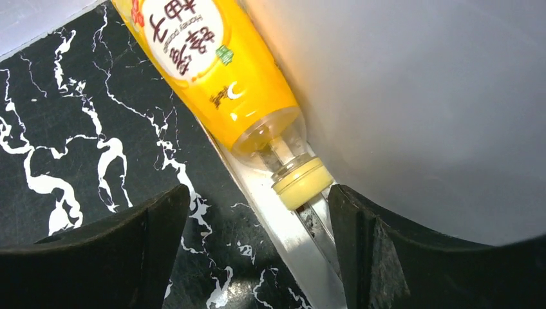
> If the yellow plastic juice bottle at x=197, y=38 were packed so it is in the same image column as the yellow cap at x=310, y=179, would that mean pushing it left?
no
> Suppose a light puff of air blows the yellow plastic juice bottle at x=197, y=38 slightly toward the camera's left. Do the yellow plastic juice bottle at x=197, y=38 and the yellow cap at x=310, y=179 end up closer together or further apart?
further apart
> If a loop walks image rows from top to bottom, which of the yellow cap at x=310, y=179 or the yellow plastic juice bottle at x=197, y=38 does it hit first?
the yellow plastic juice bottle
> In top-left-origin pixel coordinates, would checking whether the y of the yellow cap at x=310, y=179 exceeds the y of the yellow plastic juice bottle at x=197, y=38 return true?
yes
